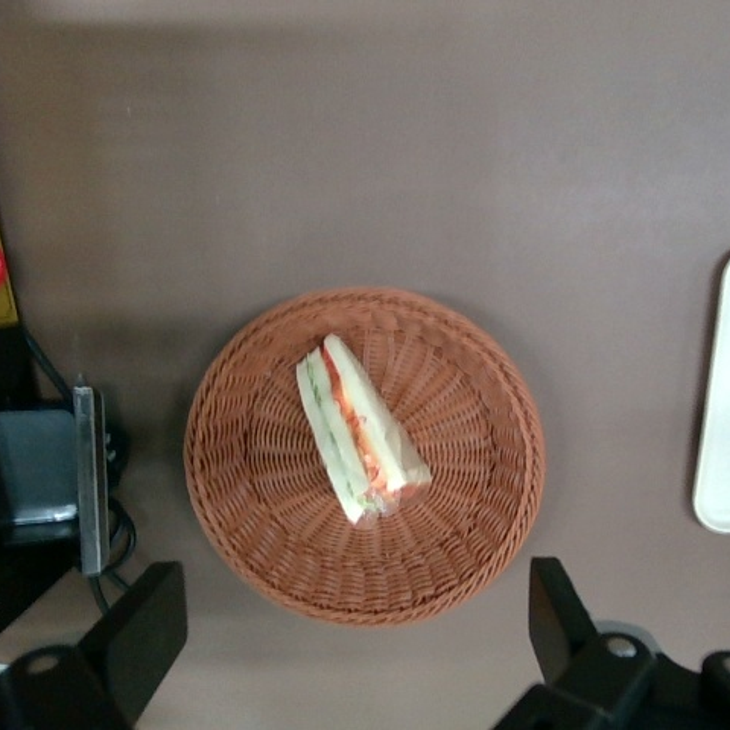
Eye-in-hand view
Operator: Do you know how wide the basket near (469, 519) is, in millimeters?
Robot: Approx. 293 mm.
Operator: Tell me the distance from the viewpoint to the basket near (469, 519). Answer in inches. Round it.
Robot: Approx. 21 in.
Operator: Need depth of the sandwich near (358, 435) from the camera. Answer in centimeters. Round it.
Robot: Approx. 43 cm.
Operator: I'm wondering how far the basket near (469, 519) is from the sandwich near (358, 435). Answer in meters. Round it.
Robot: Approx. 0.16 m.
